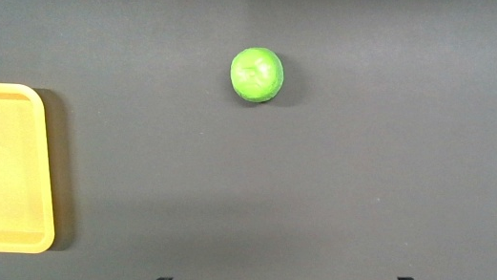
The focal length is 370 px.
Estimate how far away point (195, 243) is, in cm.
60.2
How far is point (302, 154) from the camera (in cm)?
56.9
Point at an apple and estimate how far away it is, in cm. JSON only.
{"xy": [258, 75], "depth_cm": 48.0}
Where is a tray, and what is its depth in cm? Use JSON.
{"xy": [46, 169], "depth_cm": 56.7}
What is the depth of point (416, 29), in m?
0.530
